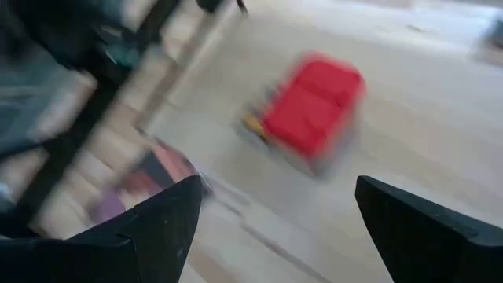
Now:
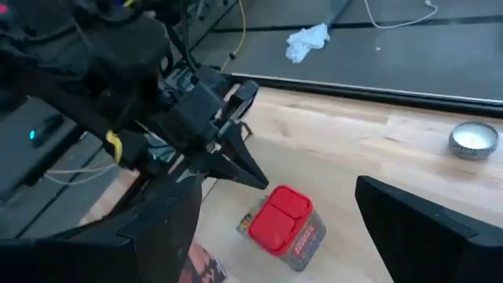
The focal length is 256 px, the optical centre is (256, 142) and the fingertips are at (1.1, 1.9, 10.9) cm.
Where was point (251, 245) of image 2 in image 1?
[253, 150]
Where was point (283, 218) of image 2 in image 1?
[317, 103]
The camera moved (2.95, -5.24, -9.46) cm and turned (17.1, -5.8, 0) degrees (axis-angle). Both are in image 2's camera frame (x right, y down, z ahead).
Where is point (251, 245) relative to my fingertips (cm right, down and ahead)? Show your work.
In image 1: (253, 150)
Lens distortion: small
With the camera's turn undone = (253, 150) rotated by (-17.1, 5.8, 0) degrees = (280, 230)
Disparity in x = 280 - 251 = 29 px
Pixels from centre = 280 - 256 = 24 px
Depth = (focal length * move right - pixels from centre * move ahead) / disparity = (256 * 2.95 - 24 * (-9.46)) / 29 = (755.2 - (-227.04)) / 29 = 982.24 / 29 = 33.9 cm
Right of the camera ≈ -0.7 cm
Down from the camera ≈ 13.8 cm
Offset = (right, down, depth) - fingertips = (-0.7, 13.8, 33.9) - (1.1, 1.9, 10.9) = (-1.8, 11.9, 23.0) cm
If I closed now, would that point be between the fingertips? no
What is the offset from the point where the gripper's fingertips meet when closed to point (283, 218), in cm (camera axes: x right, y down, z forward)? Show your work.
In image 1: (317, 103)
Lens distortion: small
With the camera's turn undone = (317, 103) rotated by (-17.1, 5.8, 0) degrees = (345, 180)
Disparity in x = 345 - 283 = 62 px
Pixels from centre = 345 - 256 = 89 px
Depth = (focal length * move right - pixels from centre * move ahead) / disparity = (256 * 2.95 - 89 * (-9.46)) / 62 = (755.2 - (-841.94)) / 62 = 1597.14 / 62 = 25.8 cm
Right of the camera = (x - centre x) * depth / focal length = (283 - 256) * 25.8 / 256 = 2.7 cm
Down from the camera = (y - centre y) * depth / focal length = (218 - 142) * 25.8 / 256 = 7.7 cm
Offset = (right, down, depth) - fingertips = (2.7, 7.7, 25.8) - (1.1, 1.9, 10.9) = (1.6, 5.8, 14.9) cm
If I closed now, would that point be between the fingertips? no
